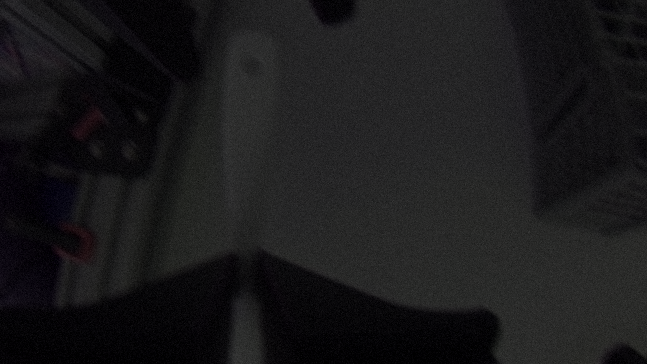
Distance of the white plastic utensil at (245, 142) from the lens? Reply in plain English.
I'd estimate 0.106m.
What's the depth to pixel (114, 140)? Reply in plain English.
That's 0.234m.
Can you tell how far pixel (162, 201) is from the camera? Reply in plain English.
The camera is 0.246m from pixel (162, 201).
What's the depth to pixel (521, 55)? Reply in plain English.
0.238m.
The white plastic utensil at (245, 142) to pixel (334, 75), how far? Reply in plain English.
It's about 0.180m.
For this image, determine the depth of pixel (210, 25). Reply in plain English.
The camera is 0.285m from pixel (210, 25).
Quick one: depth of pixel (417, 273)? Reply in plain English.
I'd say 0.217m.
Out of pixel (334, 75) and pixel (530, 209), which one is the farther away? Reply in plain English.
That's pixel (334, 75).
